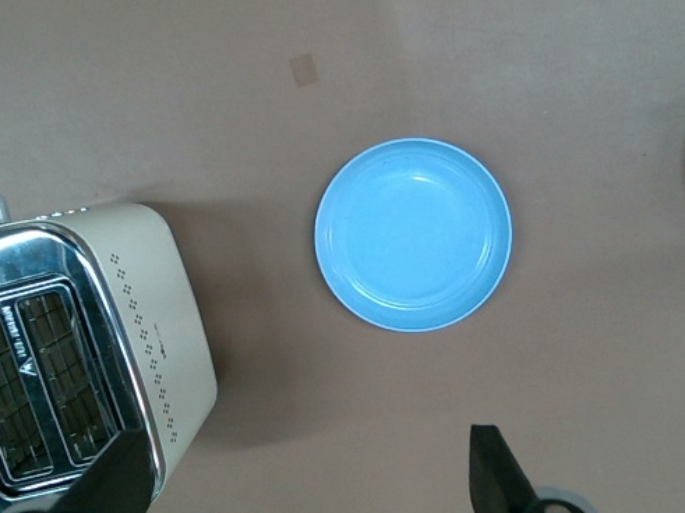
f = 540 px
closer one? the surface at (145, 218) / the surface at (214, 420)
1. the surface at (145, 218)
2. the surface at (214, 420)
1
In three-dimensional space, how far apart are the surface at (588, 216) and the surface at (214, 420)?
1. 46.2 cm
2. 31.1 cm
1
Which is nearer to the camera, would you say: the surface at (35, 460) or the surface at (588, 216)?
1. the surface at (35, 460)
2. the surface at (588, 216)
1
